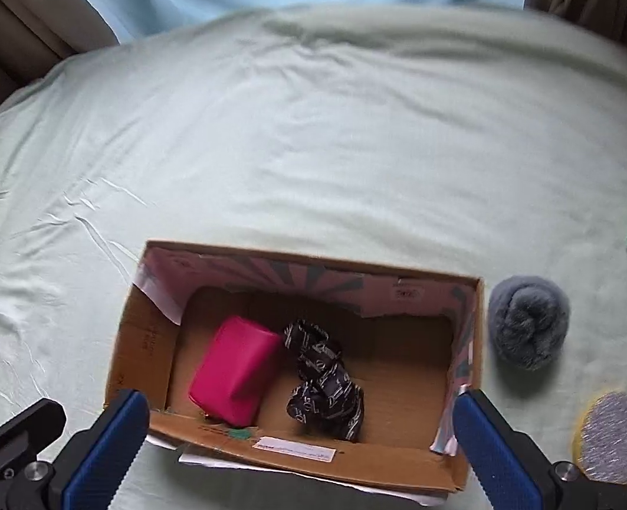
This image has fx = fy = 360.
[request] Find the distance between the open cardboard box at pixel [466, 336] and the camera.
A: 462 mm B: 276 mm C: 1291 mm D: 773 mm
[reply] B
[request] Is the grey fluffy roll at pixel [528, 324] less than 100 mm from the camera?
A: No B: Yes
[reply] A
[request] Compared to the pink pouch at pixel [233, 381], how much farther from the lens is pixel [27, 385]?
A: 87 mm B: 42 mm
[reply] A
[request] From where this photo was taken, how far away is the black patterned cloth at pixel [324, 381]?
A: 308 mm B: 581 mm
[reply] A
